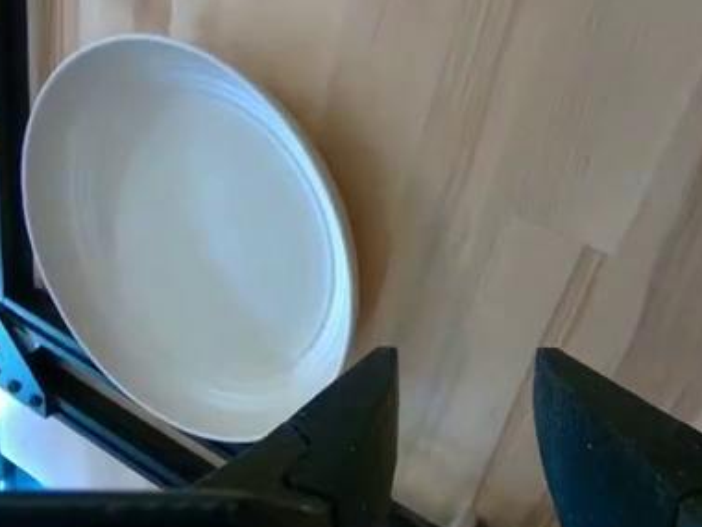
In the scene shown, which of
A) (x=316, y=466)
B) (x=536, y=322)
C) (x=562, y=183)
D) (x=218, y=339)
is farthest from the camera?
(x=218, y=339)

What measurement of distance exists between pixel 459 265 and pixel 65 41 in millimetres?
235

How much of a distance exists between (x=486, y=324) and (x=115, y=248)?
8.43 inches

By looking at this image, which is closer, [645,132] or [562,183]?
[645,132]

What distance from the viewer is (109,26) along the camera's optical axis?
1.009 ft

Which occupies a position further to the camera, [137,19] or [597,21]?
[137,19]

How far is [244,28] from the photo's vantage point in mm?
268

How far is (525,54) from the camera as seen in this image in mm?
211

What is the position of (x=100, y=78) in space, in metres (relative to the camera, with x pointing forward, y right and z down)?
(0.287, -0.113, -0.084)

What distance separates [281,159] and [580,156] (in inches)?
5.17

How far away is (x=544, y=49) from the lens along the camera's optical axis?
207 millimetres

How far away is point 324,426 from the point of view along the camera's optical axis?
0.243 ft

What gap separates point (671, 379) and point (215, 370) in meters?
0.222

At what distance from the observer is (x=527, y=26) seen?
0.208m

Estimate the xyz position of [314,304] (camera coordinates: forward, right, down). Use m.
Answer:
(0.287, -0.016, 0.019)

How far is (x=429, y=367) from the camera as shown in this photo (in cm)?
27.6

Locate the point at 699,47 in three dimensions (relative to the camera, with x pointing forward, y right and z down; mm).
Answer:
(182, 113, -70)

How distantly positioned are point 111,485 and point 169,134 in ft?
0.849

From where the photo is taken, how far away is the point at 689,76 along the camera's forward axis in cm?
18.6

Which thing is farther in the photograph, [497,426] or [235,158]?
[235,158]

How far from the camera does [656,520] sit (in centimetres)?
5.9

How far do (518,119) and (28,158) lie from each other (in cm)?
24.3

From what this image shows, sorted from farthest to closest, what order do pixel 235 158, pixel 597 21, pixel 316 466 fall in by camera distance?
pixel 235 158
pixel 597 21
pixel 316 466
